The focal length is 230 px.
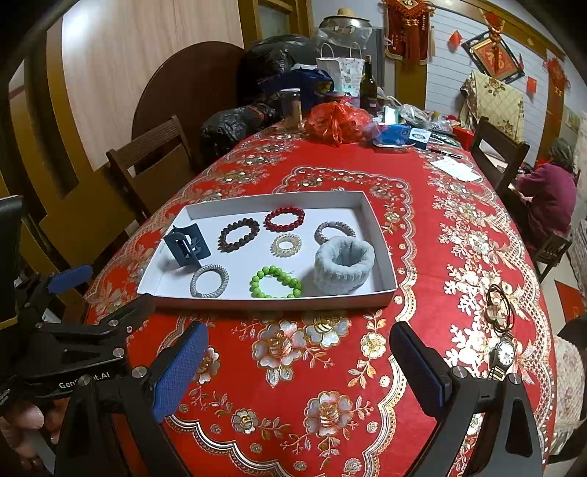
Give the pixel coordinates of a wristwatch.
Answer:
(503,358)

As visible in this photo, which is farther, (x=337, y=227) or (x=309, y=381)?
(x=337, y=227)

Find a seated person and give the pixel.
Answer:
[549, 198]

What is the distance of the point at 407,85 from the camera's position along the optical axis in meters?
1.74

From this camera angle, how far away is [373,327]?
23.9 centimetres

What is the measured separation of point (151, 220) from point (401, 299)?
52.7 centimetres

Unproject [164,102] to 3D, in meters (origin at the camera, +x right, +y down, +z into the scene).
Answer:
(-0.639, -0.782, 0.776)

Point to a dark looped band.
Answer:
[499,305]

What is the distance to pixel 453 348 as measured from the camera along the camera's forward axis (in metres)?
0.20

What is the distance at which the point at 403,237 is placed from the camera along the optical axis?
0.33m

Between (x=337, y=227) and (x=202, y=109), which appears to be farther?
(x=202, y=109)

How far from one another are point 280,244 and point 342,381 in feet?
0.70

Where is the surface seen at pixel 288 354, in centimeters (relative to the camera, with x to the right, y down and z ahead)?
(-0.7, 10.0, 22.8)

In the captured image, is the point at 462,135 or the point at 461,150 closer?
the point at 461,150

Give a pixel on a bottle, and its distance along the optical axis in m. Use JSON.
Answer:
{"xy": [369, 88], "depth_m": 0.703}

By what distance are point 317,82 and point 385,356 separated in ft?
3.01

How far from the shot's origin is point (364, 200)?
360 millimetres

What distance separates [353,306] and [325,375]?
8.4cm

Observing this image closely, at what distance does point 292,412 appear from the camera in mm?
185

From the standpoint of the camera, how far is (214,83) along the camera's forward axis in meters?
0.97

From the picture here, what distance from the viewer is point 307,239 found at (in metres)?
0.34
